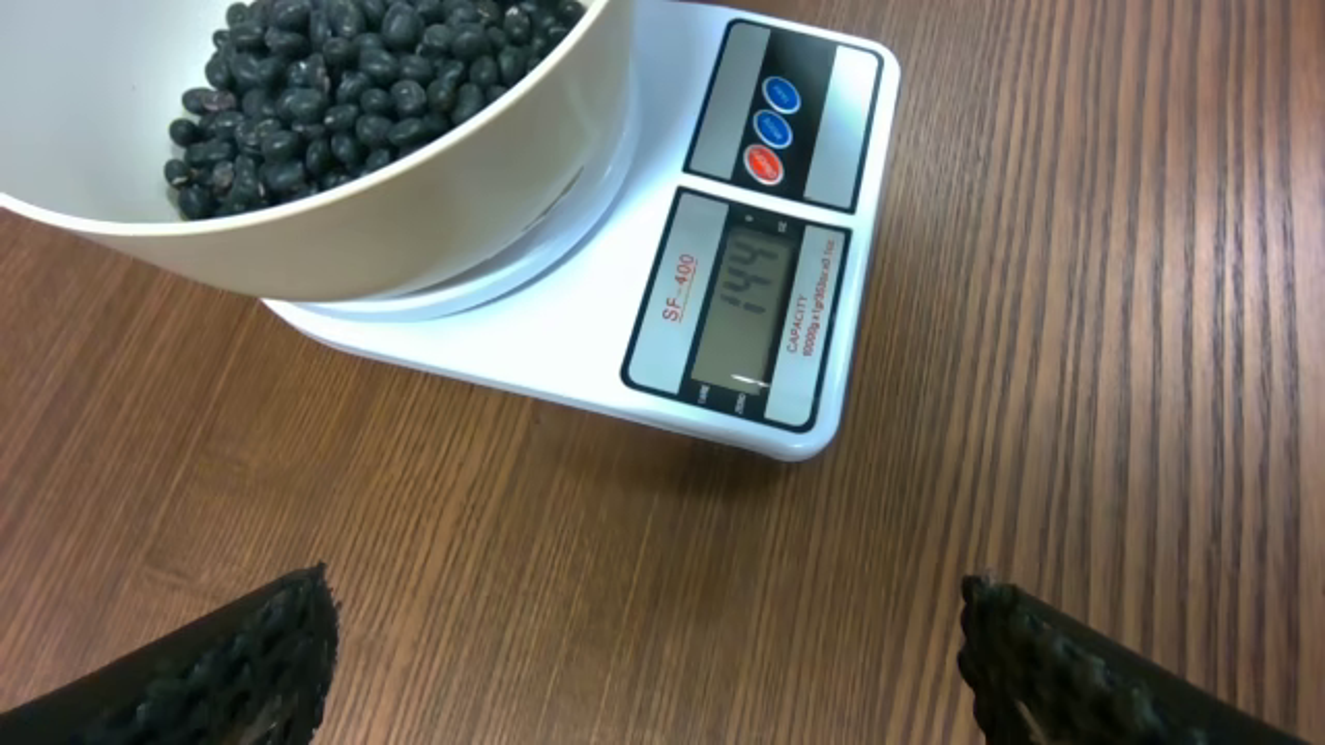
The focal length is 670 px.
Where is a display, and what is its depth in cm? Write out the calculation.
Pixel: (738, 332)
Opposite edges: (710, 302), (776, 318)
Apparent size = sqrt((776 - 710)^2 + (318 - 302)^2) = 68 px
Actual size: about 2.0 cm
Depth = focal length * actual size / apparent size = 670 * 2.0 / 68 = 19.7 cm
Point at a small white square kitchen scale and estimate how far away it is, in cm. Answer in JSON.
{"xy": [659, 313], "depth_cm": 19.7}
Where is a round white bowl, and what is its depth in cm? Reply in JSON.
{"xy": [104, 58], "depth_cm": 18.9}
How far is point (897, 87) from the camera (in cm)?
22.5
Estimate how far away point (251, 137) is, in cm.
18.5
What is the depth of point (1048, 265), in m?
0.21
